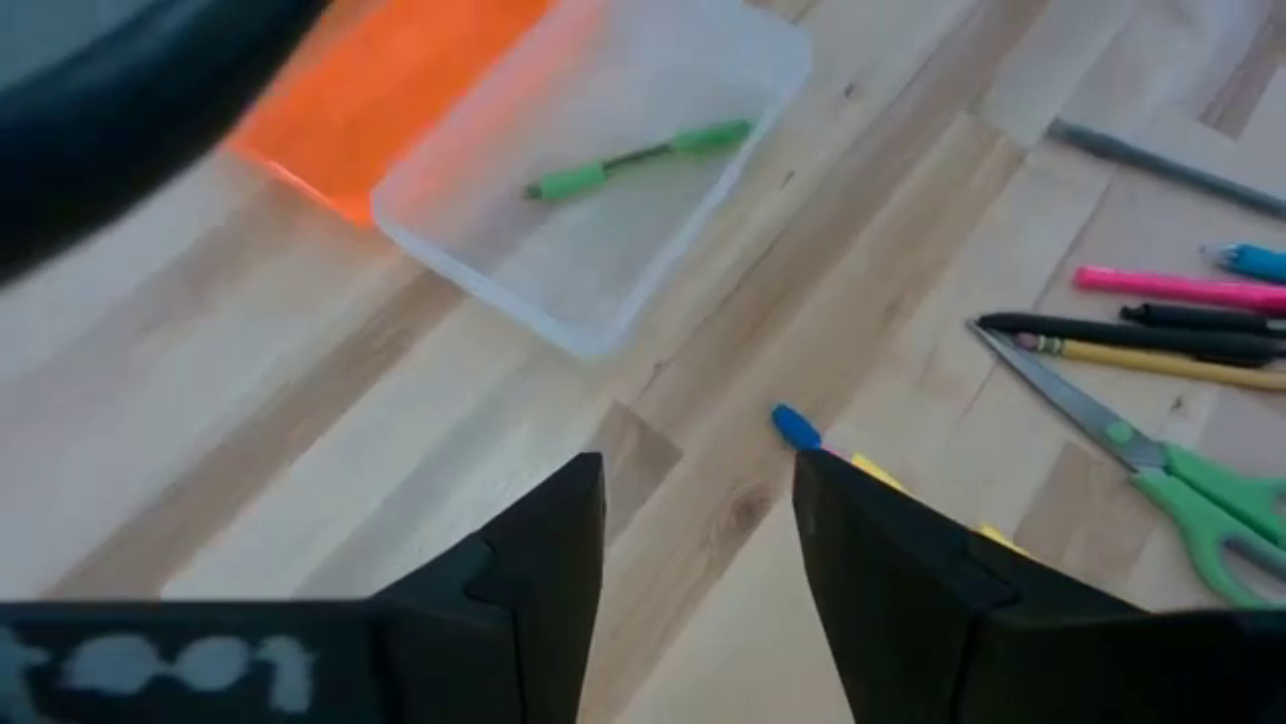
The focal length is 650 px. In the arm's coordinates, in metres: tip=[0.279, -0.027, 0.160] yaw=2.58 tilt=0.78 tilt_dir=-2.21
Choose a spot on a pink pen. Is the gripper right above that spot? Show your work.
Pink pen: at (1190, 288)
Where the gripper would land: (642, 589)
Gap right in the picture ~ 0.269 m
Gap up in the picture ~ 0.140 m
Picture right, in the arm's axes = (cos(yaw), sin(yaw)) = (cos(2.58), sin(2.58)) = (-0.846, 0.533)
Picture up, in the arm's axes = (-sin(yaw), cos(yaw)) = (-0.533, -0.846)
Move = gap right * picture right + gap up * picture up = 0.269 * (-0.846, 0.533) + 0.140 * (-0.533, -0.846) = (-0.302, 0.025) m
New position = tip + move = (0.279, -0.027) + (-0.302, 0.025) = (-0.023, -0.002) m
Distance to move = sqrt((-0.302)**2 + 0.025**2) = 0.303 m
Lined up (within 0.02 m)? 0.303 >= 0.02, so no
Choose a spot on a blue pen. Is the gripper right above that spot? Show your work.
Blue pen: at (1256, 262)
Where the gripper would land: (642, 589)
Gap right in the picture ~ 0.305 m
Gap up in the picture ~ 0.154 m
Picture right, in the arm's axes = (cos(yaw), sin(yaw)) = (cos(2.58), sin(2.58)) = (-0.846, 0.533)
Picture up, in the arm's axes = (-sin(yaw), cos(yaw)) = (-0.533, -0.846)
Move = gap right * picture right + gap up * picture up = 0.305 * (-0.846, 0.533) + 0.154 * (-0.533, -0.846) = (-0.340, 0.032) m
New position = tip + move = (0.279, -0.027) + (-0.340, 0.032) = (-0.061, 0.005) m
Distance to move = sqrt((-0.340)**2 + 0.032**2) = 0.342 m
Lined up (within 0.02 m)? 0.342 >= 0.02, so no
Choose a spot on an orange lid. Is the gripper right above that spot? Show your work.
Orange lid: at (350, 109)
Where the gripper would land: (642, 589)
Gap right in the picture ~ -0.165 m
Gap up in the picture ~ 0.252 m
Picture right, in the arm's axes = (cos(yaw), sin(yaw)) = (cos(2.58), sin(2.58)) = (-0.846, 0.533)
Picture up, in the arm's axes = (-sin(yaw), cos(yaw)) = (-0.533, -0.846)
Move = gap right * picture right + gap up * picture up = -0.165 * (-0.846, 0.533) + 0.252 * (-0.533, -0.846) = (0.005, -0.301) m
New position = tip + move = (0.279, -0.027) + (0.005, -0.301) = (0.284, -0.328) m
Distance to move = sqrt(0.005**2 + (-0.301)**2) = 0.301 m
Lined up (within 0.02 m)? 0.301 >= 0.02, so no
